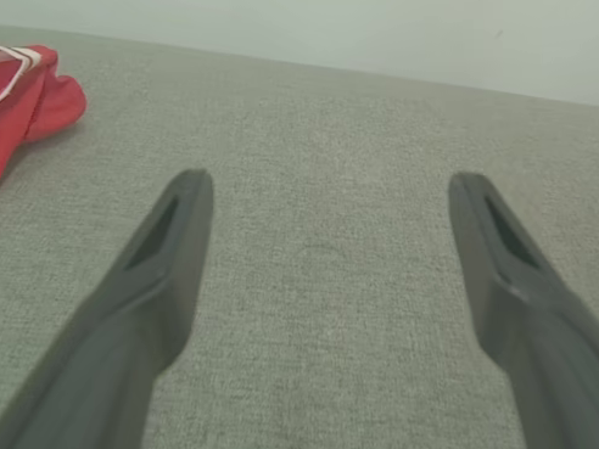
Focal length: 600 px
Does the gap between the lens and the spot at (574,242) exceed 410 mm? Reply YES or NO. NO
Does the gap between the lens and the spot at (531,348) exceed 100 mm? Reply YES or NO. NO
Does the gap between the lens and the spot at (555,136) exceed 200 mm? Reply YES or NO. YES
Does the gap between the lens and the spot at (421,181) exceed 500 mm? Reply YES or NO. NO
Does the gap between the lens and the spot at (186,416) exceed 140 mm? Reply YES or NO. YES
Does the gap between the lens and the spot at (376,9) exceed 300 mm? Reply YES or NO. YES
